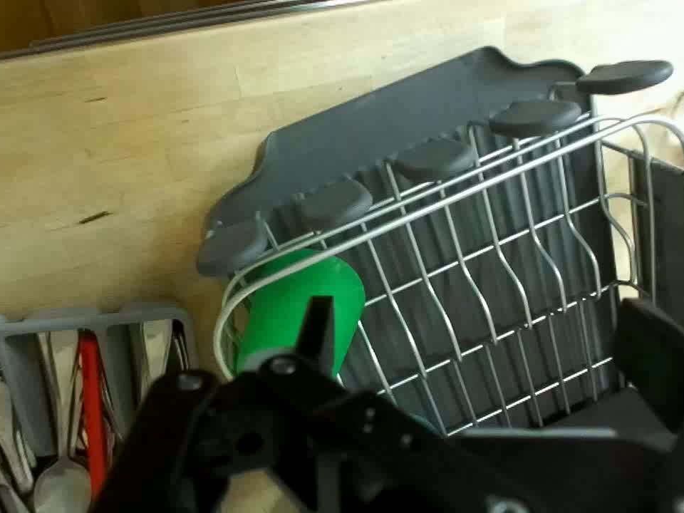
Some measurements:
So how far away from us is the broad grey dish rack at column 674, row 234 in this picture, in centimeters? ~36.6 centimeters
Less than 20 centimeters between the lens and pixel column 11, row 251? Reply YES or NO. NO
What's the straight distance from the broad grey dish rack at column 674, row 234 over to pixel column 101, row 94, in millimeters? ~405 millimeters
